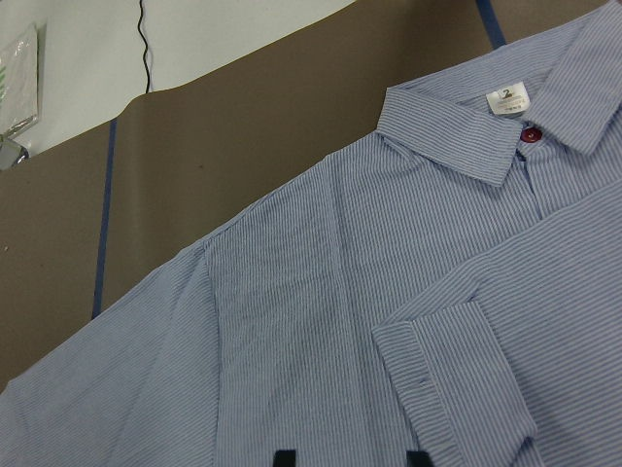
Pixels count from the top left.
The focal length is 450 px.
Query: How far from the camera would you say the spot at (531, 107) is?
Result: About 30.7cm
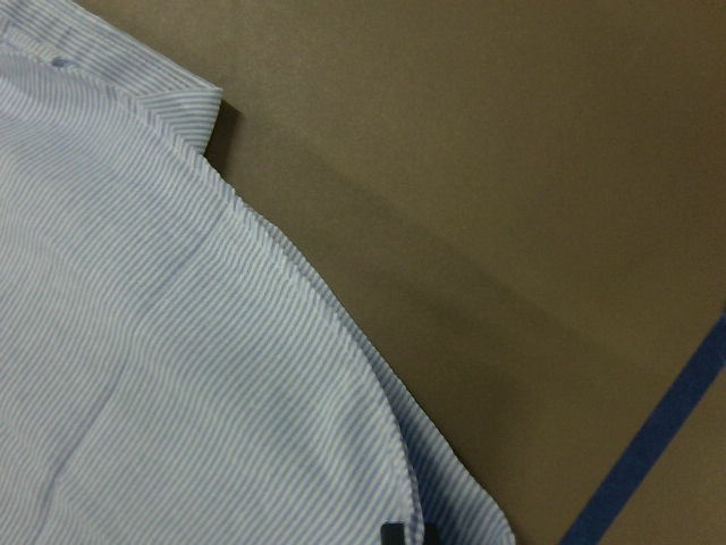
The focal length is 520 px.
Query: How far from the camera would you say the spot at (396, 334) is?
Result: About 20.4cm
